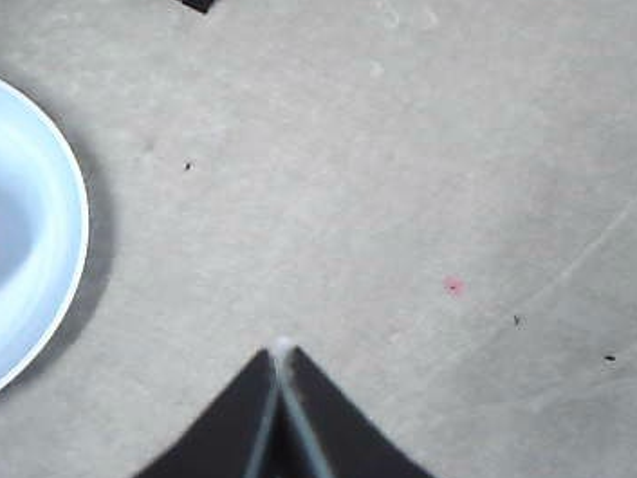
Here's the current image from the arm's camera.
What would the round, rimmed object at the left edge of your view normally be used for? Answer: It looks like a dish, which is normally used for holding or serving food.
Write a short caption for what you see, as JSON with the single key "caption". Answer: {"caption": "A pale-blue dish at the edge of a scuffed grey surface, seen from above a gripper"}
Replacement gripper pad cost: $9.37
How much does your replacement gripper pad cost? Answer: The replacement gripper pad costs $9.37.
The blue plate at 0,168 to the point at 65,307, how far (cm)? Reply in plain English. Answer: Around 9.3 centimetres, point to point.
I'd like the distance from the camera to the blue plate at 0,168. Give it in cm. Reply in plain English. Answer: Somewhere near 42.8 centimetres.
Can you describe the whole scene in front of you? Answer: I'm looking down at a grey, slightly scuffed surface with a few small dark specks and a pinkish-red mark on it. Part of a round, pale-blue dish shows at the left edge, and a bit of something black pokes in at the top. The dark tips of my gripper are at the bottom.
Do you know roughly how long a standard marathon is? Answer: About 42.2 kilometres.
